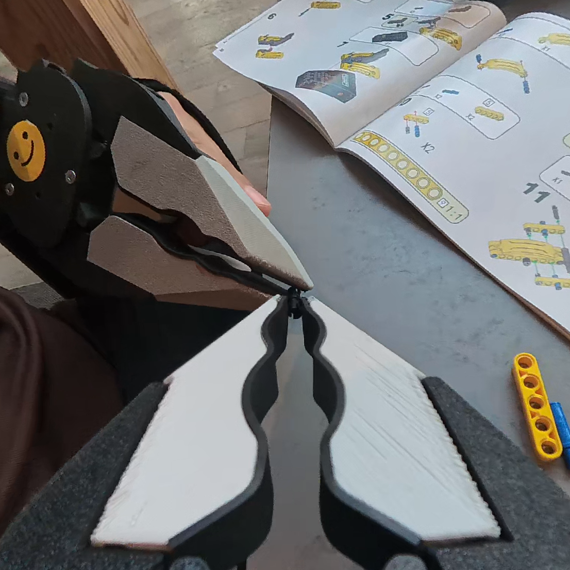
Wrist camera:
I want to know how far the blue pin located at x=566, y=435 is from the camera. In inches, please. 5.3 inches
From this vantage point, how far off is the open instruction booklet located at x=517, y=149, in inches? 8.2 inches
Given the yellow beam located at x=535, y=406 and the grey table located at x=420, y=288, return the one farther from the camera. the grey table
Judging from the image, how far is the yellow beam located at x=535, y=406 from the blue pin located at x=566, y=435, in inches? 0.6 inches
How do point x=145, y=200 and point x=502, y=21 compare, which is closer to the camera? point x=145, y=200
is the camera less than 5 inches away from point x=474, y=328 no
